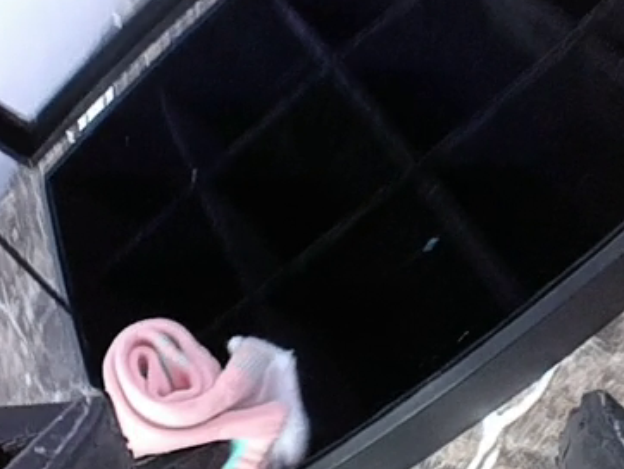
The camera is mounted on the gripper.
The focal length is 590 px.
With the gripper fixed, is moving the lid at 23,126 to the right what it would take to align them?

yes

what side of the gripper is the black organizer box at 273,166 on, horizontally speaking, in this image?

left

